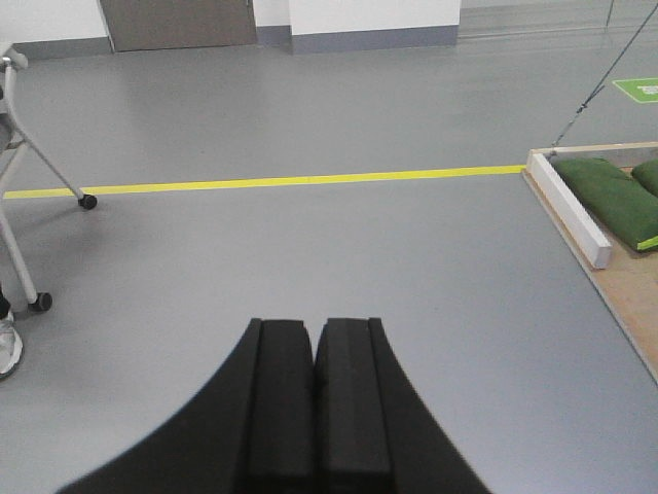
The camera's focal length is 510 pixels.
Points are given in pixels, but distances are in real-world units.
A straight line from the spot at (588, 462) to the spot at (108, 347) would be 1.1m long.
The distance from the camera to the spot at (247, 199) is 1.8m.
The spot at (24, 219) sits 1.8m from the camera.
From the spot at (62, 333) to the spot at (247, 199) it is 0.7m.
